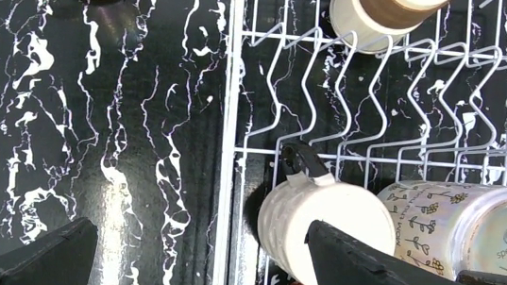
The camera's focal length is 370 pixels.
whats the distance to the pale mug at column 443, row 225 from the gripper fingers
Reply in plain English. 7.4 inches.
